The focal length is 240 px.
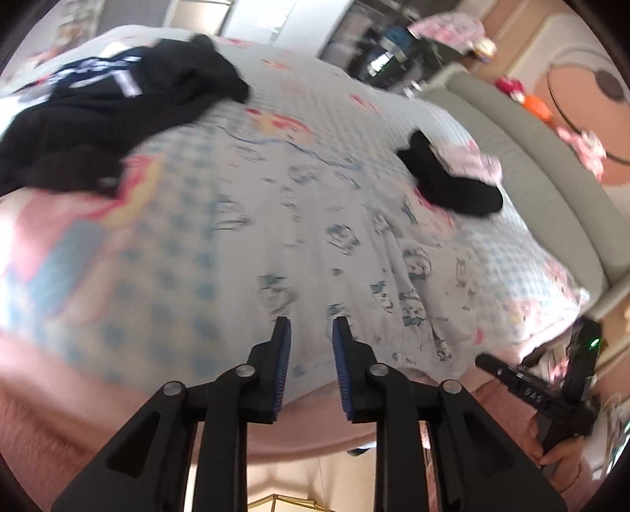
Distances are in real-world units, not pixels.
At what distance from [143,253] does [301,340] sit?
4.90 inches

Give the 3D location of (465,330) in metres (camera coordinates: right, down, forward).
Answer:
(0.208, 0.092, 0.265)

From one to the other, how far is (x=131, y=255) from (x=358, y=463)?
2.589 feet

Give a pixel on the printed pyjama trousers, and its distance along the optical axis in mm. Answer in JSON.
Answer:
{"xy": [315, 236], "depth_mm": 225}

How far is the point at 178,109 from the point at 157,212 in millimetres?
204

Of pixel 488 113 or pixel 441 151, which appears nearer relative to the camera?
pixel 441 151

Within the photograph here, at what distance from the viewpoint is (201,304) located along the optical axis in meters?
0.151

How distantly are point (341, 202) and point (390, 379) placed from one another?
0.784 ft

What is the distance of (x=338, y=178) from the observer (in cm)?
30.6

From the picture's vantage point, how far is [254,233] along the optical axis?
0.650 ft

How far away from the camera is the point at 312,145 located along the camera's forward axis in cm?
37.6

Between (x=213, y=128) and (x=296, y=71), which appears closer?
(x=213, y=128)

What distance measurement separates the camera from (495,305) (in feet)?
1.110

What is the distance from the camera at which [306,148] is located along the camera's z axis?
1.185ft

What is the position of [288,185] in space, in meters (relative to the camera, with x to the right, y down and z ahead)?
(-0.023, -0.082, 0.252)

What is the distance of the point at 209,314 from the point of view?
0.493 feet

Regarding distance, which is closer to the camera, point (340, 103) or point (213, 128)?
point (213, 128)

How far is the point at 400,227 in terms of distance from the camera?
0.933 ft
